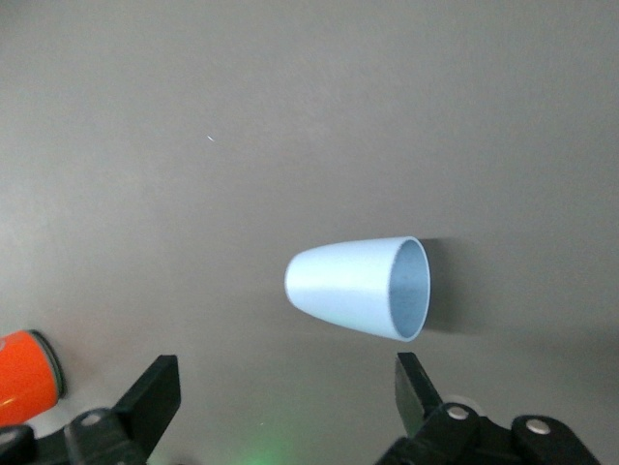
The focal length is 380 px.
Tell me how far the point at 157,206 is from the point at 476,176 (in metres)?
0.383

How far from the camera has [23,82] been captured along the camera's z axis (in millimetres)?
601

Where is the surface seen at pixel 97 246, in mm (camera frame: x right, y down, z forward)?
(-339, 15, 586)

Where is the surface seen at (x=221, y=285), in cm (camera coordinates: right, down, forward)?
(-10.8, 5.8, 44.7)

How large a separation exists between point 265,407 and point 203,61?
399 millimetres

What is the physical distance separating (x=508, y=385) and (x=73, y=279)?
679mm

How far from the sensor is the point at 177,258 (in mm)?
483

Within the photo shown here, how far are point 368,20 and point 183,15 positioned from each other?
21.6 centimetres

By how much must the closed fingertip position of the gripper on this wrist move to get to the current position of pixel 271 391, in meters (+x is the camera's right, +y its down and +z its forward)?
(-0.038, 0.120, 0.276)

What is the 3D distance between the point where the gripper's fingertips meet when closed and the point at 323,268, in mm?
135

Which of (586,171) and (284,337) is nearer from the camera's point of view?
(586,171)

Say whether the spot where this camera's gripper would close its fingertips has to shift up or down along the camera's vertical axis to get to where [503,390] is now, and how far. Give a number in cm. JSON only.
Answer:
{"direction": "down", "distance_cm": 6.0}

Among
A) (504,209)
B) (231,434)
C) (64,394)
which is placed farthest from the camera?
(64,394)

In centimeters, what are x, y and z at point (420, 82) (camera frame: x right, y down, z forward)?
(8.1, -11.6, 28.1)

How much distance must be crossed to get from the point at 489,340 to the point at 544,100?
178 mm

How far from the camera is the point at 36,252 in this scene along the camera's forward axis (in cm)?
71.9

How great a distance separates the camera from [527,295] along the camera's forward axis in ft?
0.892

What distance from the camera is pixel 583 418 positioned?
26.8cm

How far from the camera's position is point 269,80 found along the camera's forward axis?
1.156ft

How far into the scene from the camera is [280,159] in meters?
0.364

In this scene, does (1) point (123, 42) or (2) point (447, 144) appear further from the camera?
(1) point (123, 42)

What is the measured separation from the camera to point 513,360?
28.7cm

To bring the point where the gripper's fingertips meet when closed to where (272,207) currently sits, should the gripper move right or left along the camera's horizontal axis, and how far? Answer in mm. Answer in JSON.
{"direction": "left", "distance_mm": 31}

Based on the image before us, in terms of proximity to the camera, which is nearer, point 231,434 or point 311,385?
point 311,385

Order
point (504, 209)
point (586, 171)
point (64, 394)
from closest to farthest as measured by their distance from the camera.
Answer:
1. point (586, 171)
2. point (504, 209)
3. point (64, 394)

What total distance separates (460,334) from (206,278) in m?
0.297

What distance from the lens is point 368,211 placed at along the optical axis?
0.326 meters
